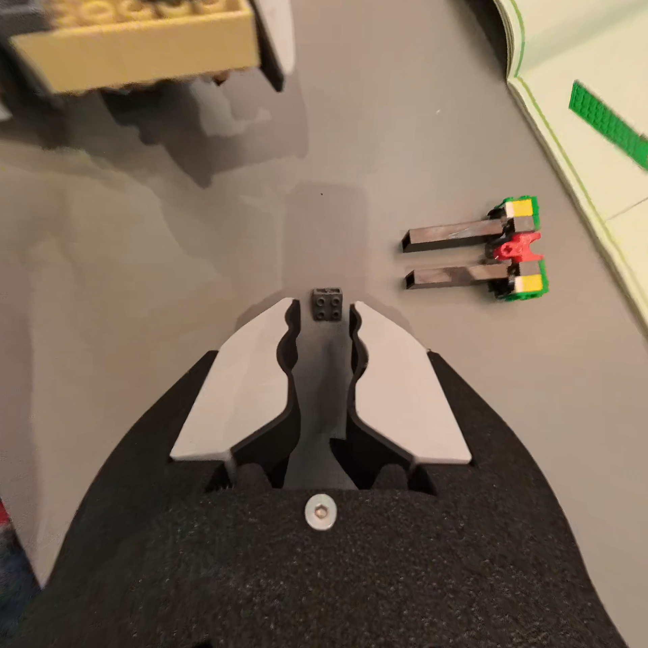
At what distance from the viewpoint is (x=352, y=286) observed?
0.519 ft

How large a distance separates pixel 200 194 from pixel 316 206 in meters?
0.068

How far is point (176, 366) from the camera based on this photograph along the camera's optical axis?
6.01 inches

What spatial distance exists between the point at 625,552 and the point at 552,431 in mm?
79

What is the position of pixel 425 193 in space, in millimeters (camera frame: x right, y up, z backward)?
(60, 77, -162)

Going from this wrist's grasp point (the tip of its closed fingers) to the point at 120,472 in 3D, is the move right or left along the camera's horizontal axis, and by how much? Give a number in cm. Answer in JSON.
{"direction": "left", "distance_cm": 4.4}

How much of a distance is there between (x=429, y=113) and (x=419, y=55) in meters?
0.036

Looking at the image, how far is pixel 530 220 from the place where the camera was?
0.467 feet

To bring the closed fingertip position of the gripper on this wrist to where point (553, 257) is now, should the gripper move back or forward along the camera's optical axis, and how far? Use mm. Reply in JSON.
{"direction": "forward", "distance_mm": 19}

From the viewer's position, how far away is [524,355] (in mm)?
159

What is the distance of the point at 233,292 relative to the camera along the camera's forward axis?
156 millimetres

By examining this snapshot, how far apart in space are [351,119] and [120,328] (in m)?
0.181

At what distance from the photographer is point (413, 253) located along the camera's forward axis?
0.160 meters

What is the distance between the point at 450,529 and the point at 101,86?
12.0 centimetres

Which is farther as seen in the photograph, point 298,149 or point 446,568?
point 298,149

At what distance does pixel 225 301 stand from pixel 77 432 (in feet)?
0.350

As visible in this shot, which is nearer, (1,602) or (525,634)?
(525,634)

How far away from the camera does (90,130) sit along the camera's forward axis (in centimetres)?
15.7

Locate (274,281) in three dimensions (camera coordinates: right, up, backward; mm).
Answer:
(-29, 24, -157)

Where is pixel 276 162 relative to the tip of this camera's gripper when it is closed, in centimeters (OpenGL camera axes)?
(-2.8, 8.5, -1.7)

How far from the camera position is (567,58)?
0.165 m

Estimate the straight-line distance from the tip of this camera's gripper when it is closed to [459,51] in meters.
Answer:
0.179

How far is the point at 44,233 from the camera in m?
0.153

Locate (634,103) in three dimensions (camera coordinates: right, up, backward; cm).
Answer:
(18.8, 13.4, -16.5)

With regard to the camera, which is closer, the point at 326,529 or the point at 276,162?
the point at 326,529
